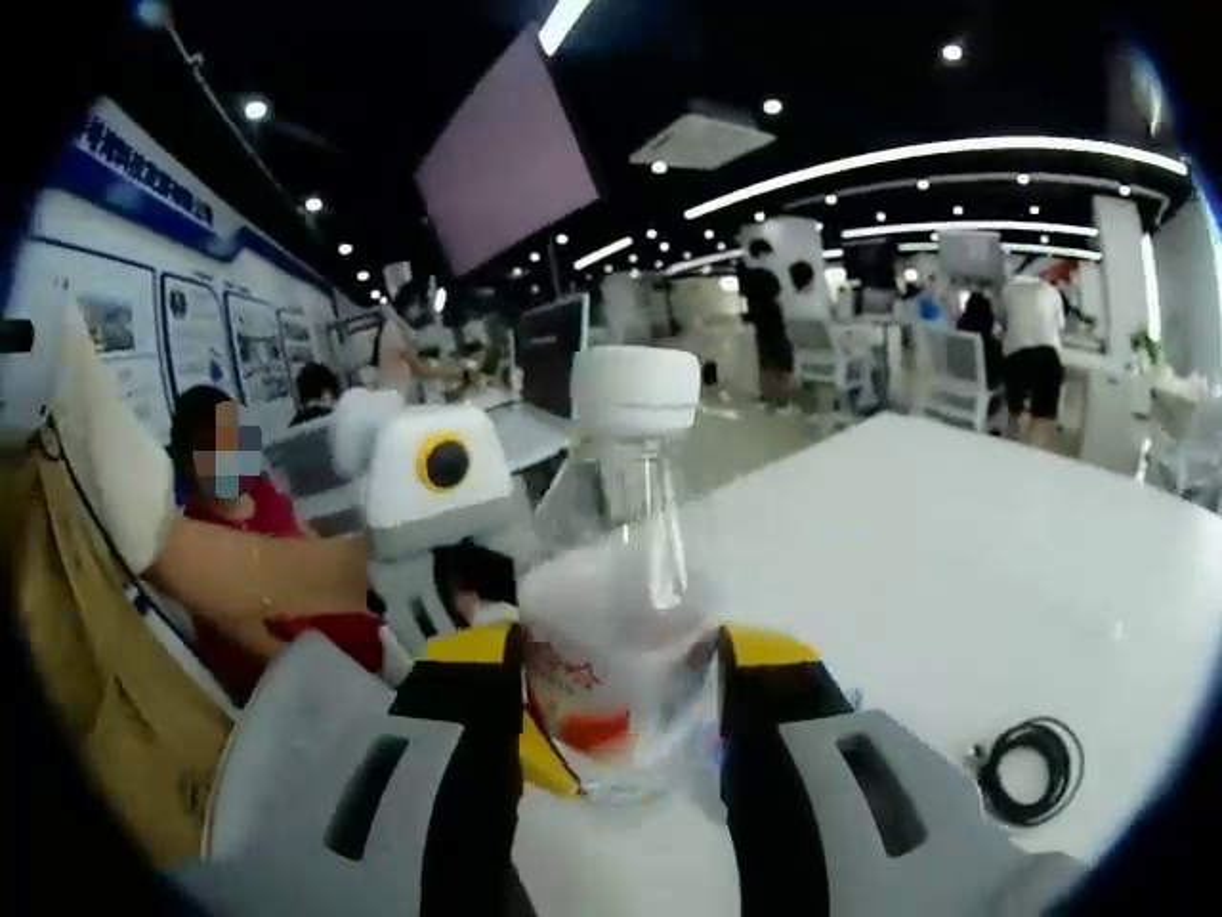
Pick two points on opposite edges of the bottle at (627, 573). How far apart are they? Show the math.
Physical span ≈ 4.6 cm
Edge pixels: (519, 580), (706, 568)
Span in the image = √((706 − 519)² + (580 − 568)²) = 187 px
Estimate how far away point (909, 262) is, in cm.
372.8
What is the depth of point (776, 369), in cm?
341.1
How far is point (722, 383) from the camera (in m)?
4.992
